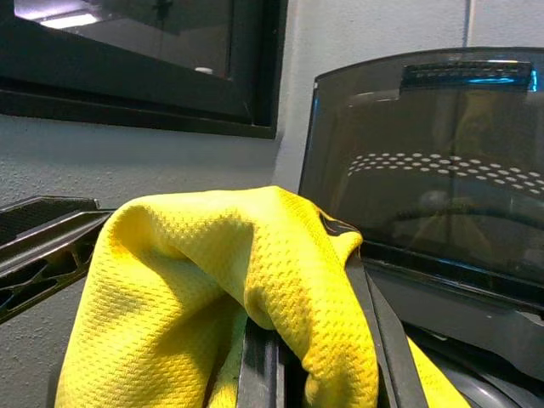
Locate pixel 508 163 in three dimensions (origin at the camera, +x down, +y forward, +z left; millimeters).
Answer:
(-44, 429, -298)

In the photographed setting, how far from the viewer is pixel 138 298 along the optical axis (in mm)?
75

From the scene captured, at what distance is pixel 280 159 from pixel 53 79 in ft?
1.530

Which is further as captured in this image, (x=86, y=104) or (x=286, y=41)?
(x=286, y=41)

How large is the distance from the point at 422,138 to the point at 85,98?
1.470 ft

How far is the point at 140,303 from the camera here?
0.246 ft

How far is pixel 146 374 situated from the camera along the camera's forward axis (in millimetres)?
75

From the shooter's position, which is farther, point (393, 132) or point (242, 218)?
point (393, 132)

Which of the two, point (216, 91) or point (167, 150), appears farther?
point (216, 91)

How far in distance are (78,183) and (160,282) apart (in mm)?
393

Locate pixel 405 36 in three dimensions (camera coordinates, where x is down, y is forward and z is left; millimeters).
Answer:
(-298, 628, -246)

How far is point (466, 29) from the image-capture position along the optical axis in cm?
57.7

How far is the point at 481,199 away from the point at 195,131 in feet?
1.380

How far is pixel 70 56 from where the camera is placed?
0.414m

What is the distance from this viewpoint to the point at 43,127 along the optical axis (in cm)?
36.7

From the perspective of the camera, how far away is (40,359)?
40.4cm

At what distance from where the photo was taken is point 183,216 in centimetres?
7.2

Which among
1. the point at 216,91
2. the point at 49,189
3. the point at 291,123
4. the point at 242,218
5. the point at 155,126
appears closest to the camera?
the point at 242,218

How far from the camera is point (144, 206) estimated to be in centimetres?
7.6

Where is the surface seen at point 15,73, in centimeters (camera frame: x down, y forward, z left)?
(-13.4, 36.5, 27.3)

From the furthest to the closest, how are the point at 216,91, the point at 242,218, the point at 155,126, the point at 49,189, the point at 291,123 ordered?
the point at 291,123
the point at 216,91
the point at 155,126
the point at 49,189
the point at 242,218

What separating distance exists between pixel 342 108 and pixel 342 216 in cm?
16.9
